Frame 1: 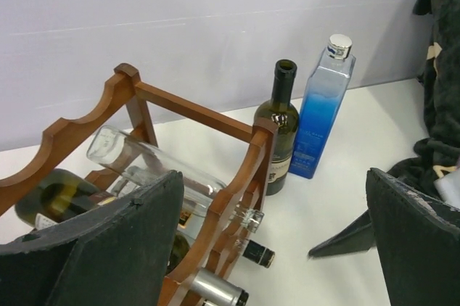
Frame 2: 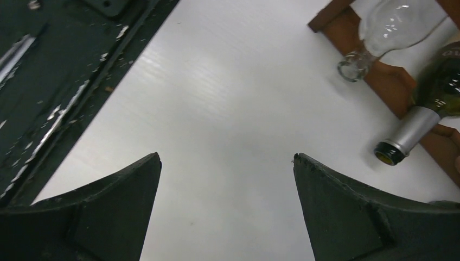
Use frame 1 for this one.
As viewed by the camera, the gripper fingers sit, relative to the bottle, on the left.
